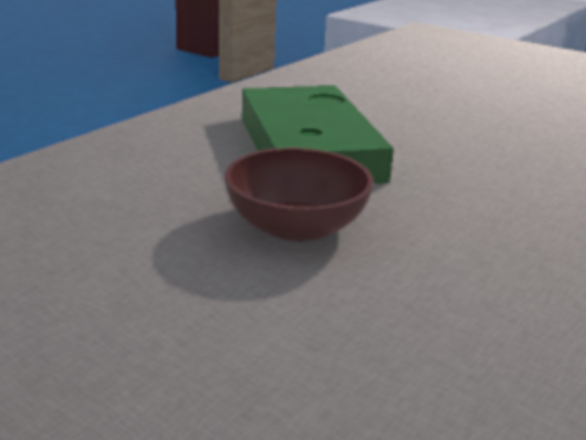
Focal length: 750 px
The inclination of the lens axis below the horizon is 28 degrees.
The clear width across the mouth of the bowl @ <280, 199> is 116 mm.
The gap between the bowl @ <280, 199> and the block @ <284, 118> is 6 mm.
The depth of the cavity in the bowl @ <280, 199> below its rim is 42 mm.
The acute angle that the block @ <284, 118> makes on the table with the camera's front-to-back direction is 15 degrees.
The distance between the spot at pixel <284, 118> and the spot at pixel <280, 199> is 133 mm.
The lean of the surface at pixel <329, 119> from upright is 90 degrees.
